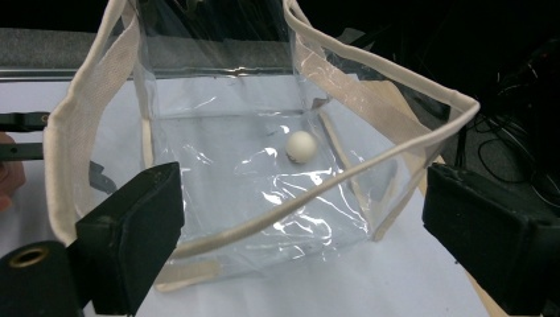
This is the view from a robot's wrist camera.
A gripper closing on the white ball at pixel (300, 144) needs an opening of about 1.6 inches.
From the look of it, the white ball at pixel (300, 144) is 14.2 inches from the camera.
The vector from the bag at pixel (226, 89) to the white ball at pixel (300, 144) has a length of 5.5 inches.
